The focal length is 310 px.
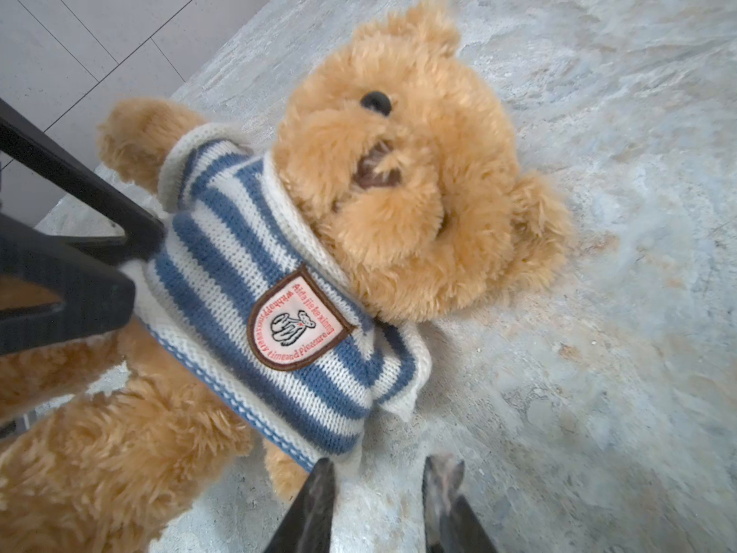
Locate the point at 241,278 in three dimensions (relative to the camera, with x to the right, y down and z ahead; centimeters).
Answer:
(-4.8, 0.1, 11.9)

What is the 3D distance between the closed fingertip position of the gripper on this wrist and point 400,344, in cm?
6.1

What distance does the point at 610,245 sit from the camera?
16.7 cm

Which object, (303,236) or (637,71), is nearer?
(303,236)

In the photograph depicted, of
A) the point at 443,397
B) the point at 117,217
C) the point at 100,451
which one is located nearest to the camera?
the point at 100,451

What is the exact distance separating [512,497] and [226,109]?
17.73 inches

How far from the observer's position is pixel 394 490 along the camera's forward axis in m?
0.14

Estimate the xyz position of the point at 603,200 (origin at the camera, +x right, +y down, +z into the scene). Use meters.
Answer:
(0.136, -0.041, 0.180)

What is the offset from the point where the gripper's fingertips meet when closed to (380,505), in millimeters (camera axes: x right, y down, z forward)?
(6, 47, 53)

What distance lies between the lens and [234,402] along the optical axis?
109 millimetres

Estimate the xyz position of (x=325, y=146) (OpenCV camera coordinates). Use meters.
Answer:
(-0.015, -0.042, 0.112)

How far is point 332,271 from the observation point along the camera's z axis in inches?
4.73

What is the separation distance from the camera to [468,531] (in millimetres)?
61

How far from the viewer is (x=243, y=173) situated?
0.13 metres

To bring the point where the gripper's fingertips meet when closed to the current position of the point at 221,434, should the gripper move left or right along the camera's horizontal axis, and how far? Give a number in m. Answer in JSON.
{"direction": "left", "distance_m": 0.060}

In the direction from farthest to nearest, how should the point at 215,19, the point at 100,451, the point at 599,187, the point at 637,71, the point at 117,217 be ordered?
the point at 215,19 → the point at 637,71 → the point at 599,187 → the point at 117,217 → the point at 100,451

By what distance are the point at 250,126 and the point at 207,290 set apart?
29.2 centimetres

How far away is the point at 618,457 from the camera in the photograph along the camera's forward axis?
0.408 ft

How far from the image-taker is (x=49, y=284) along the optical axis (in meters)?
0.08

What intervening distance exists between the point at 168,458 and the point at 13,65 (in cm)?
56.9

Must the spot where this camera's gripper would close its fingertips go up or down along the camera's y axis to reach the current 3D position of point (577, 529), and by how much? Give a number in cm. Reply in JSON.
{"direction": "down", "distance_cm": 3.9}

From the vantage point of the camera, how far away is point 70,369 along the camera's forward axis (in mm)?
119

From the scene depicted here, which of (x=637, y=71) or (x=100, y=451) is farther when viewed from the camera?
(x=637, y=71)

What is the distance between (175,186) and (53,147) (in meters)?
0.04

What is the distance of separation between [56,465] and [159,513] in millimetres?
35

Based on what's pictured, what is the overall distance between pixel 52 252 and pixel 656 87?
1.018 feet
